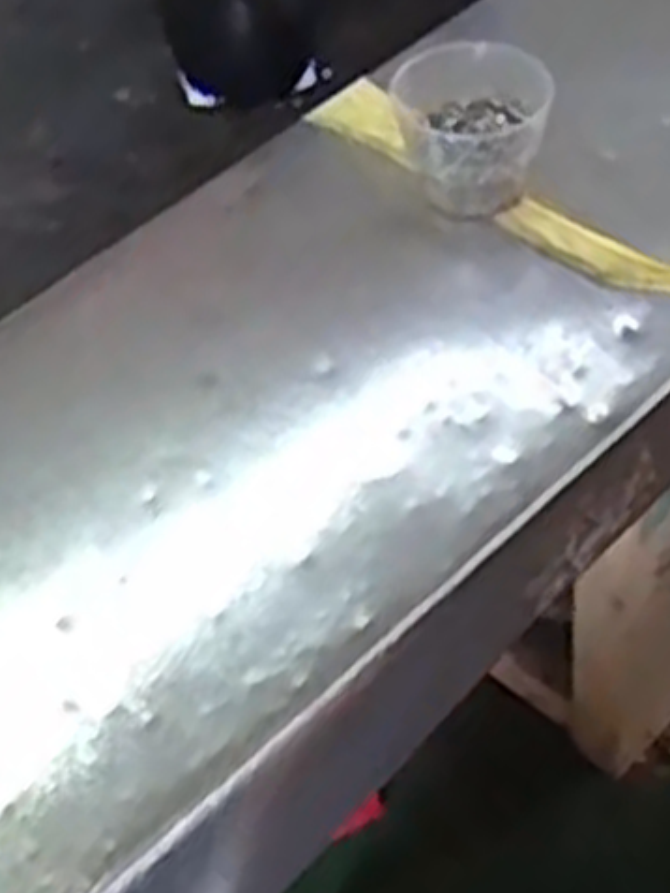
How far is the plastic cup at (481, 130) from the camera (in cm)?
61.7
